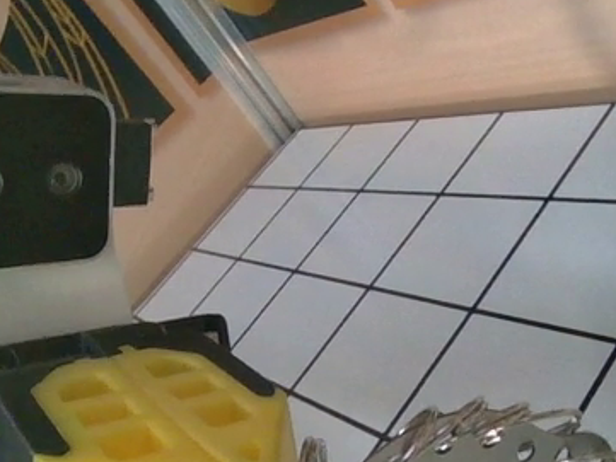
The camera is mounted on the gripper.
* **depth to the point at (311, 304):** 541mm.
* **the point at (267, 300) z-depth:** 584mm.
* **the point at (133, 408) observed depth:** 124mm.
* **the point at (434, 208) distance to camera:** 537mm.
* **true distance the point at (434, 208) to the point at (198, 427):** 439mm.
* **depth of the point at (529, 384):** 363mm.
